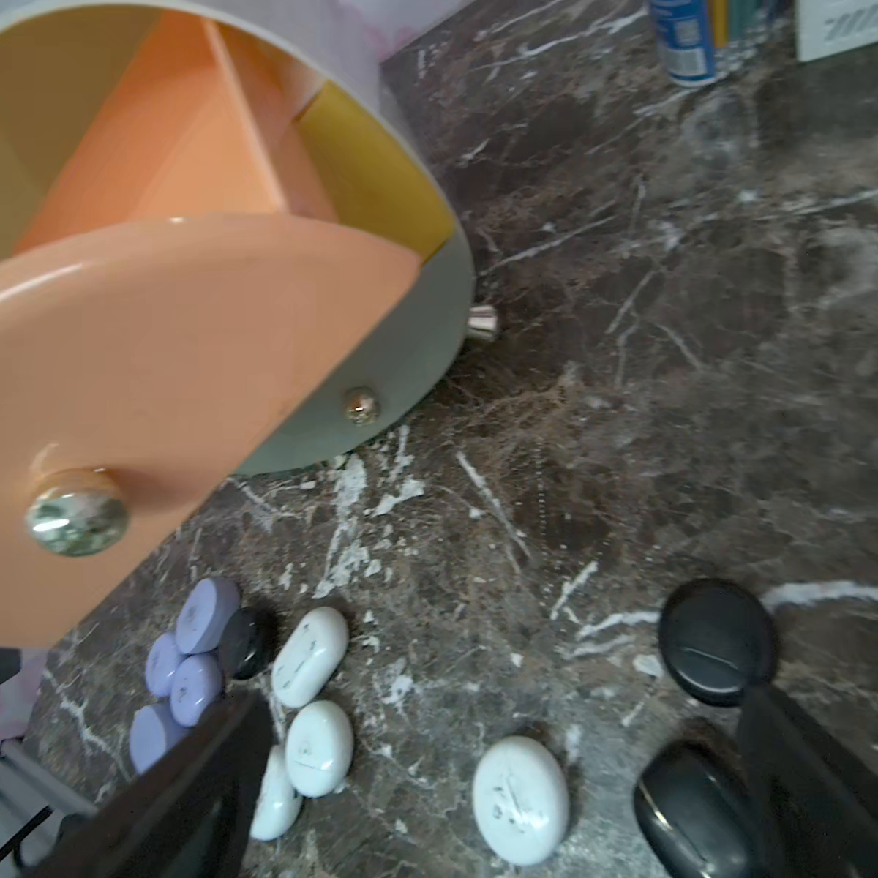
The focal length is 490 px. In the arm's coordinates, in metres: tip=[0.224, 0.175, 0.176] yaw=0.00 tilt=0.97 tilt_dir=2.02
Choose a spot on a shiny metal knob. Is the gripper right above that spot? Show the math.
Shiny metal knob: pixel (76, 516)
Where the gripper would land: (684, 683)
Gap right in the picture ~ -0.106 m
Gap up in the picture ~ 0.040 m
Picture right, in the arm's axes = (cos(yaw), sin(yaw)) = (cos(0.00), sin(0.00)) = (1.000, 0.000)
Picture up, in the arm's axes = (-sin(yaw), cos(yaw)) = (0.000, 1.000)
Move = gap right * picture right + gap up * picture up = -0.106 * (1.000, 0.000) + 0.040 * (0.000, 1.000) = (-0.106, 0.040) m
Goal = tip + move = (0.224, 0.175) + (-0.106, 0.040) = (0.118, 0.215) m
Length of the move = sqrt((-0.106)**2 + 0.040**2) = 0.113 m
Lined up (within 0.02 m)? 0.113 >= 0.02, so no
